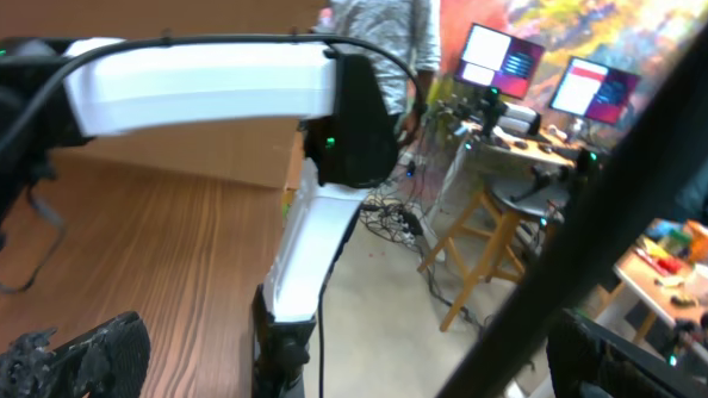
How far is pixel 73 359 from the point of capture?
69 mm

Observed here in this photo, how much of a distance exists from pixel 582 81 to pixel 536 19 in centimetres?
49.8

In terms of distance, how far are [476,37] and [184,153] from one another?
79.60 inches

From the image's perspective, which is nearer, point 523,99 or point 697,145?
point 697,145

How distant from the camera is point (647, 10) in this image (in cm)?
239.5

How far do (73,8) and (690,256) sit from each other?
1.829 meters

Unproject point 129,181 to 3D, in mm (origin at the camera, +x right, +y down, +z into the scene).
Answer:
(-483, -37, 821)

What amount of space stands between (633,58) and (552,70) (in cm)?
56.9

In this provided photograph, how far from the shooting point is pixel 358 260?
7.281 feet

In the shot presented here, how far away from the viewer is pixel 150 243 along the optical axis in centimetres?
69.7

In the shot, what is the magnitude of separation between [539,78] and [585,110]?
38.3cm

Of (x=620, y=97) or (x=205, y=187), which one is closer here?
(x=205, y=187)

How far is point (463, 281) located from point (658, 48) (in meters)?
2.039

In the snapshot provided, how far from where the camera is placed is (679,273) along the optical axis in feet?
3.998

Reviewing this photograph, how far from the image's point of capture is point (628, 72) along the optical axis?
258.9 cm

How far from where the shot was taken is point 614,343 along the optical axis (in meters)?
0.076

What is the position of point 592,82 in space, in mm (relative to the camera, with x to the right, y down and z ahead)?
(1529, -745, 2464)

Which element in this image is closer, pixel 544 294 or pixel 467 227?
pixel 544 294

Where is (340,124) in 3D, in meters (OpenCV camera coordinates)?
(-0.011, -0.059, 0.305)

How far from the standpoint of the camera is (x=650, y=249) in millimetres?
1316

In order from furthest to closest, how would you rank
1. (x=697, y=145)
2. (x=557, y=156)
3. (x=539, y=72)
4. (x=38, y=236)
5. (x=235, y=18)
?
(x=539, y=72), (x=557, y=156), (x=235, y=18), (x=38, y=236), (x=697, y=145)

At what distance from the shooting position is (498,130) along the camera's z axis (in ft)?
7.314

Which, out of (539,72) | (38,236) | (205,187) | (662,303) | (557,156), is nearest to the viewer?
(38,236)
